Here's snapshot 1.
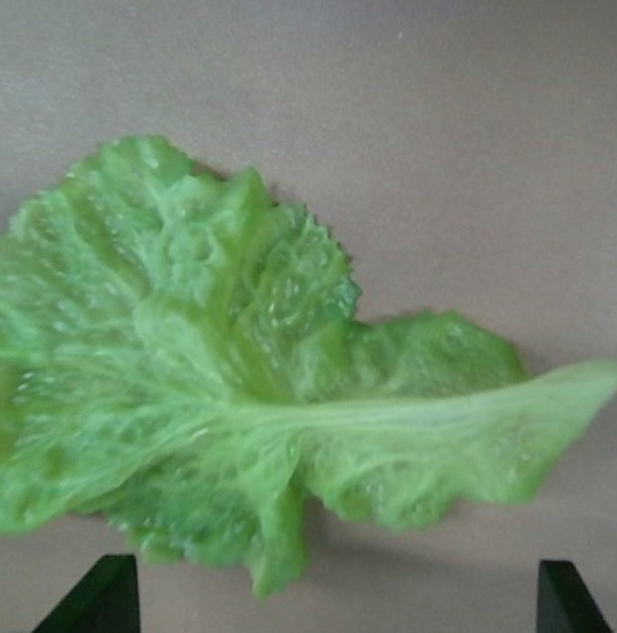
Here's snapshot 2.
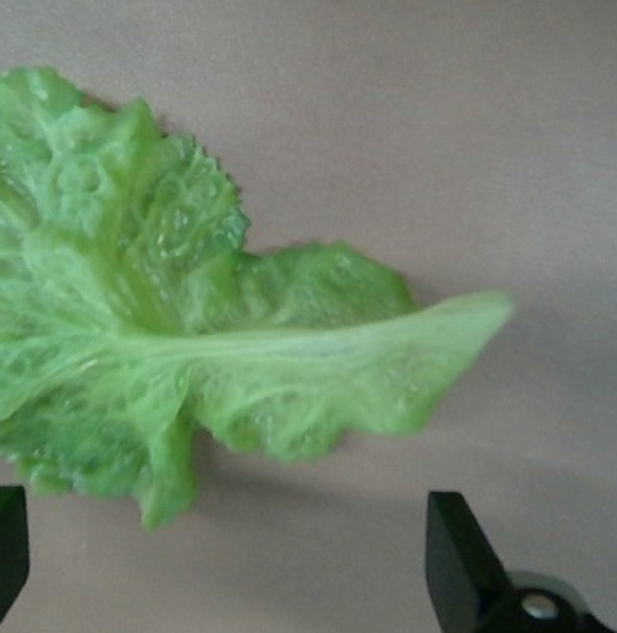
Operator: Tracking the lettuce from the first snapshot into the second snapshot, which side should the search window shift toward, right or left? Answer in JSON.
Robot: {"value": "left"}
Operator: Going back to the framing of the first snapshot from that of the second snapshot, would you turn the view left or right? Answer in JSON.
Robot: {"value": "left"}
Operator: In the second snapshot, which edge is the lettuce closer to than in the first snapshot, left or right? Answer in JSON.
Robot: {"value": "left"}
